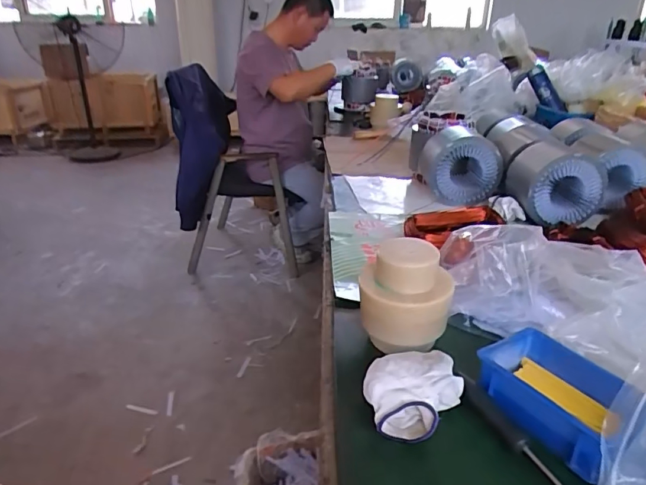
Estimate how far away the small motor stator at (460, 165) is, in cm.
111.8
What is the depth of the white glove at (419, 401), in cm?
49.7
